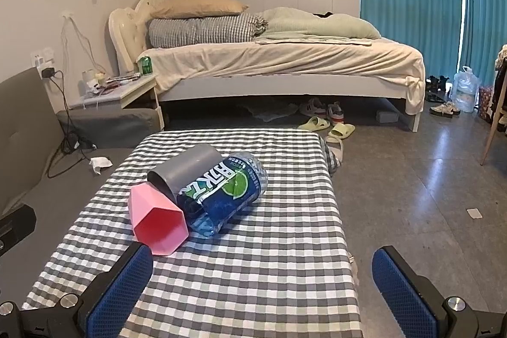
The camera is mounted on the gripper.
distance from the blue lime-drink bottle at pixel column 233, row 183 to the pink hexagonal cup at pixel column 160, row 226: 10.1 cm
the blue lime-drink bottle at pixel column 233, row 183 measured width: 6.2 cm
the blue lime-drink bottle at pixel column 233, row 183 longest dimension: 12.0 cm
